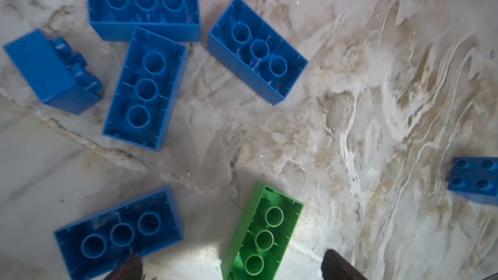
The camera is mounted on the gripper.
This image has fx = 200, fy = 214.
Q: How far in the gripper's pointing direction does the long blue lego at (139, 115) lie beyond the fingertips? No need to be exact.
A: ~2 in
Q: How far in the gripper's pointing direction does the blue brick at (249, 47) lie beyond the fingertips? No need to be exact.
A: ~3 in
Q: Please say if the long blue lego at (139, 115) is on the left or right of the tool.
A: Left
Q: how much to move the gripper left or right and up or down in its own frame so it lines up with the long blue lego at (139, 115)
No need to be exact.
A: Left 2 in, then up 2 in
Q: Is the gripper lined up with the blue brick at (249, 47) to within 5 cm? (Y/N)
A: N
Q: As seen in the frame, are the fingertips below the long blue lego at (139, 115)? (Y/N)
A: Y
